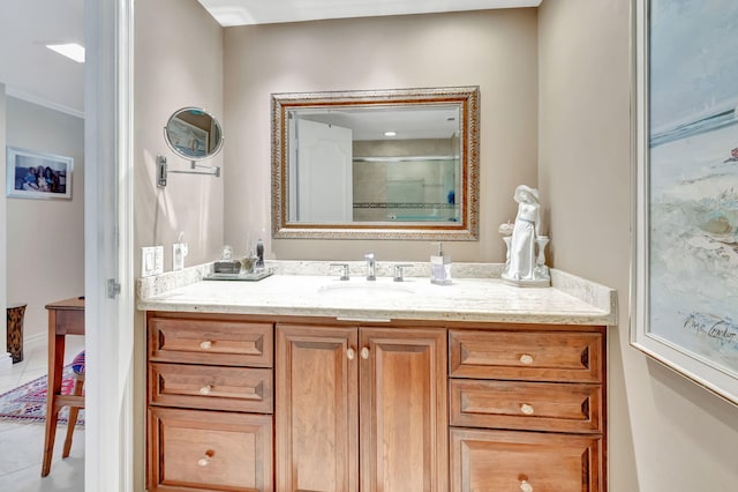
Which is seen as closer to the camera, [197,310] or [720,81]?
[720,81]

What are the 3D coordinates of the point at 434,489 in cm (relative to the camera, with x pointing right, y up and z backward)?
(24, -88, -136)

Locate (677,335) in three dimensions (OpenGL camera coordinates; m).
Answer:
(0.74, -0.21, -0.90)

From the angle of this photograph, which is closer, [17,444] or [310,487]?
[310,487]

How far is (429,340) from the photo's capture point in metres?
1.37

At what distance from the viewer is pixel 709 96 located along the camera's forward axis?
30.6 inches

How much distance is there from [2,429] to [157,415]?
5.13ft

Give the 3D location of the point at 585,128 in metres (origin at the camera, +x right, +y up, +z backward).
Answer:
(0.84, 0.45, -1.45)

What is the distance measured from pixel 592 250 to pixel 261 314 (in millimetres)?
1280

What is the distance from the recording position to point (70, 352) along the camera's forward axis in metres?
3.59

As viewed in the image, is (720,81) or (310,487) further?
(310,487)

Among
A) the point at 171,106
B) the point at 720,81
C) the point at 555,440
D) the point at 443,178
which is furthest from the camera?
the point at 443,178

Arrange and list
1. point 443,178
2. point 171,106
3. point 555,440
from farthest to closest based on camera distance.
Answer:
point 443,178
point 171,106
point 555,440

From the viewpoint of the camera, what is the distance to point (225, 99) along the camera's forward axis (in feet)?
7.18

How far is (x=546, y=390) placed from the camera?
1.31 metres

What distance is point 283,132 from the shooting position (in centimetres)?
216

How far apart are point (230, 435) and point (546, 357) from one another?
122 centimetres

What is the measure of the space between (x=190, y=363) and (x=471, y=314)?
1101mm

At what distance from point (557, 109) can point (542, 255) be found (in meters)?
0.68

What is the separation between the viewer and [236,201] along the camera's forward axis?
219cm

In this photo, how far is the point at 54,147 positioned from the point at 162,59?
3223 millimetres

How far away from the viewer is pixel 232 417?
57.2 inches

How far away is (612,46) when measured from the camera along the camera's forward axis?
1.23m
